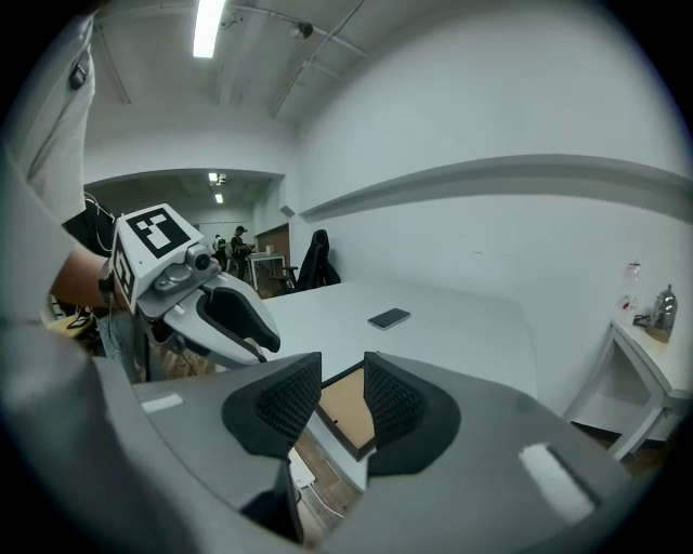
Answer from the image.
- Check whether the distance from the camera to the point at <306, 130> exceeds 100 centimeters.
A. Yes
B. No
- A.
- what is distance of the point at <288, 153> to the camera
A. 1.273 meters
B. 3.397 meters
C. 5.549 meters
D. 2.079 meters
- D.
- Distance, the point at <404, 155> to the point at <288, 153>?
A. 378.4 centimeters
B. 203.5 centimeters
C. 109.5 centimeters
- B.
